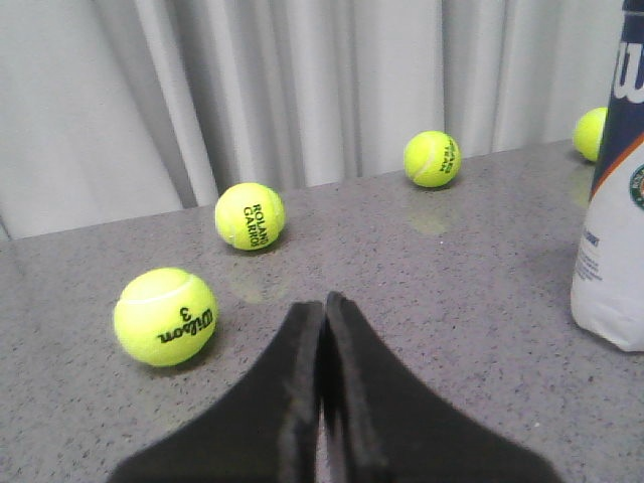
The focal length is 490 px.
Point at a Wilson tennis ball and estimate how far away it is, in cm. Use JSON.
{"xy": [166, 311], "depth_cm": 32.2}
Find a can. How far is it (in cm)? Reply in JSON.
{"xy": [607, 291], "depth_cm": 30.9}
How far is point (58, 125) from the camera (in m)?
0.538
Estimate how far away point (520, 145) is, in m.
0.683
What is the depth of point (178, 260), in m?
0.494
